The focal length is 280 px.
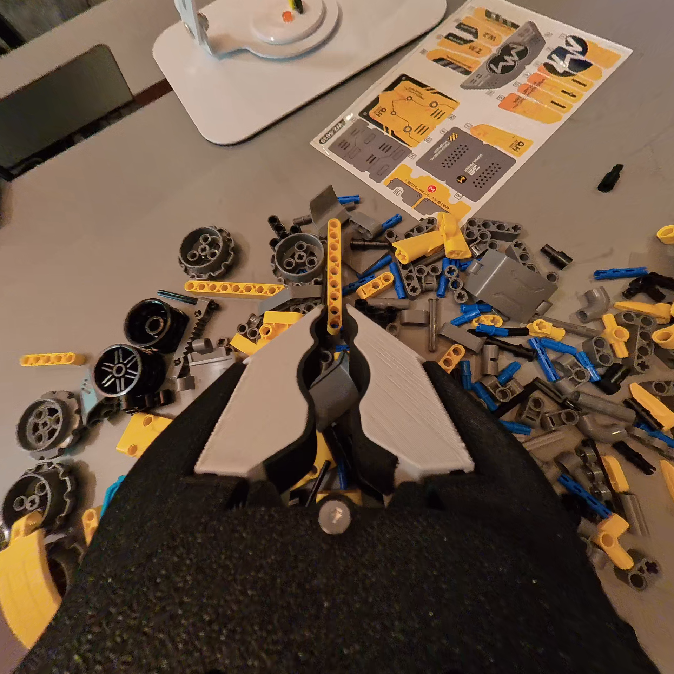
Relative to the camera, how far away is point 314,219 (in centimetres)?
17.9

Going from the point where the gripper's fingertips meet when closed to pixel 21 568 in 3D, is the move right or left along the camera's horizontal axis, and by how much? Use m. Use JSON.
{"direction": "left", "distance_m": 0.153}

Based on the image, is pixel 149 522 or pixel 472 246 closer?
pixel 149 522

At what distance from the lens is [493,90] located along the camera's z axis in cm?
20.3

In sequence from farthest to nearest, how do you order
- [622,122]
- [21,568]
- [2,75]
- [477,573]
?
1. [2,75]
2. [622,122]
3. [21,568]
4. [477,573]

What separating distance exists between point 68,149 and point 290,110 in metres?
0.200

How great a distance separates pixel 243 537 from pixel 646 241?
0.788 feet

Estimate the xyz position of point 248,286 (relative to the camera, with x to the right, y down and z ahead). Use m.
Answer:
(-0.057, -0.032, 0.181)

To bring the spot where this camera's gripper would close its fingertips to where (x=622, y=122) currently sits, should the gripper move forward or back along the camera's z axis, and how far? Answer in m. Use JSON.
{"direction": "forward", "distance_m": 0.030}

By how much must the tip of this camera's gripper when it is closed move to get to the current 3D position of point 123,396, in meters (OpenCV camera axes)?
(-0.117, 0.047, 0.003)

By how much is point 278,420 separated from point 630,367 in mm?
173

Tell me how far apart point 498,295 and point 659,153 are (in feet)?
0.482

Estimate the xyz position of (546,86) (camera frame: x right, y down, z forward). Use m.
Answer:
(0.147, -0.175, 0.198)

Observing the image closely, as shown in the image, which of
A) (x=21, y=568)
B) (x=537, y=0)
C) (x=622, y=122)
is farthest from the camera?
(x=537, y=0)

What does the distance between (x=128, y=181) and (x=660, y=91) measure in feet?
1.255

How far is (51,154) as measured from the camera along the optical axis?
0.254 meters

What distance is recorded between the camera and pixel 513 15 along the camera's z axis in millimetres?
219

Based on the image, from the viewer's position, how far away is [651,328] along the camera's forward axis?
14.1cm

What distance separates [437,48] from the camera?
22.0 cm

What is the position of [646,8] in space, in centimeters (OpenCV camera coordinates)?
(22.3, -23.6, 20.3)

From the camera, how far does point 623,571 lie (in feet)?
0.399

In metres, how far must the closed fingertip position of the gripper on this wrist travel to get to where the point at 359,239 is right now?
0.053

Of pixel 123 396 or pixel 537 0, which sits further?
pixel 537 0

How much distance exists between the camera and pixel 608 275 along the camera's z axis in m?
0.154

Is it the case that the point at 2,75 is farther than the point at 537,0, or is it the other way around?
the point at 2,75

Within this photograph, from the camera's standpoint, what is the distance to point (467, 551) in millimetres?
47

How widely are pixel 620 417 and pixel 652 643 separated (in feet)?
0.298
